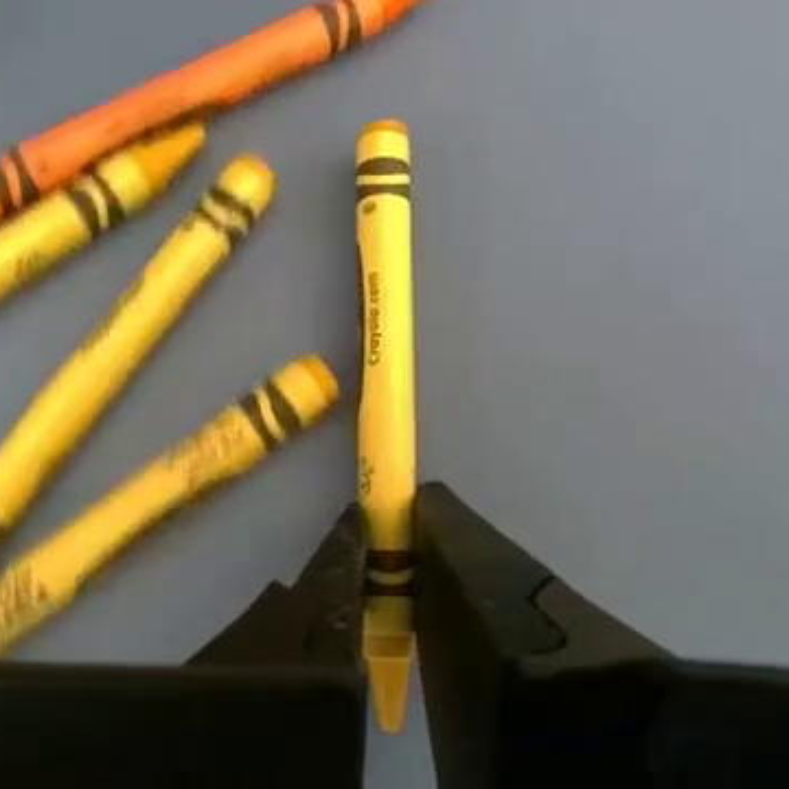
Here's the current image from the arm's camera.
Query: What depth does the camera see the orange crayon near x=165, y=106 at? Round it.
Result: 11 centimeters
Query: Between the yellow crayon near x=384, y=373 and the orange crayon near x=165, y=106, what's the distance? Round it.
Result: 5 centimeters
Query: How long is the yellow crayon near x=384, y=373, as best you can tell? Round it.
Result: 9 centimeters
